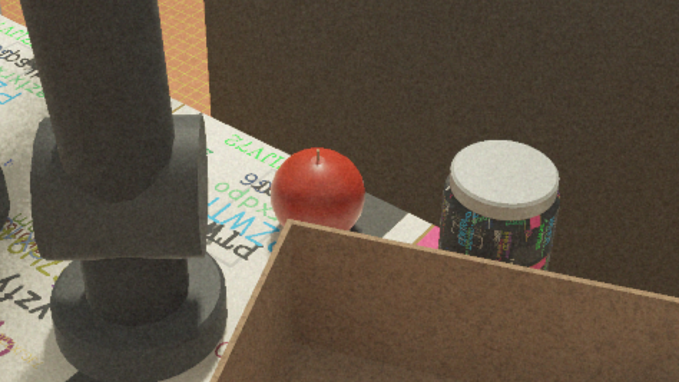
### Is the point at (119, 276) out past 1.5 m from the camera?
no

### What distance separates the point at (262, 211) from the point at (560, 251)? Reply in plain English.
approx 0.535 m

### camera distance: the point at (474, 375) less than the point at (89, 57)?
no

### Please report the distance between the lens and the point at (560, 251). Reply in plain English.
About 1.330 m from the camera.

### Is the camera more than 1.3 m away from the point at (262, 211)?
no

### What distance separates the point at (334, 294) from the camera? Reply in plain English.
Somewhere near 0.757 m.

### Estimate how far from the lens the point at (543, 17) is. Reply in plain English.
Its depth is about 1.165 m.

